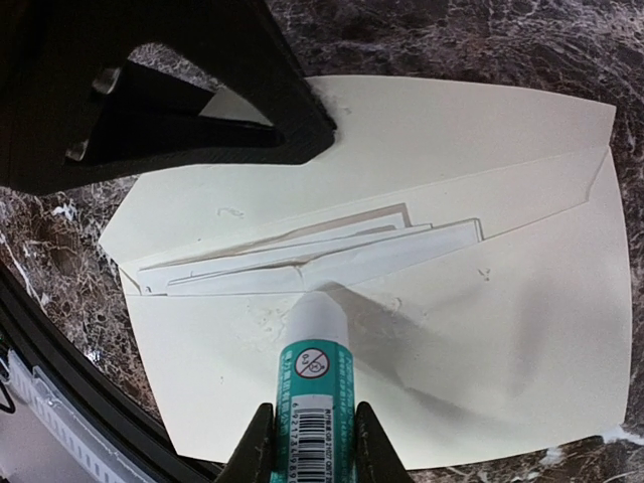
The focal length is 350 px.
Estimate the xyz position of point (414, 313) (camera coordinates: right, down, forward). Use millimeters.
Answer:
(34, 24, 112)

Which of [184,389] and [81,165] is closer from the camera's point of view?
[81,165]

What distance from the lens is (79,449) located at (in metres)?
0.20

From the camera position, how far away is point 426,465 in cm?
11.5

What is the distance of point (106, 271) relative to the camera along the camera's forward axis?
0.16 metres

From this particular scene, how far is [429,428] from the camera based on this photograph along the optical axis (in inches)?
4.43

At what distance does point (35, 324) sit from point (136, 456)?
4.95 inches

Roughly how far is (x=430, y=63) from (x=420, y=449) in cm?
14.3

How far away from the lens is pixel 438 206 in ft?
0.35

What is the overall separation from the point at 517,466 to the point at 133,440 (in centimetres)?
21.2

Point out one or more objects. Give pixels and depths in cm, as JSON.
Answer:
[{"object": "envelope", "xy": [473, 343], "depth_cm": 10.6}, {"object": "glue stick", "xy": [314, 377], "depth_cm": 8.7}, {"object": "letter", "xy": [392, 247], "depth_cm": 11.2}]

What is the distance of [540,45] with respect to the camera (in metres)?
0.09

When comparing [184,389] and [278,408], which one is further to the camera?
[184,389]

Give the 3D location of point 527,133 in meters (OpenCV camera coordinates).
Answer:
(0.070, -0.036, 0.094)

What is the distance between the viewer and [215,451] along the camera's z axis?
14.9 cm

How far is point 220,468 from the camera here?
0.15 metres

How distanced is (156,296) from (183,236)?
3.5 centimetres
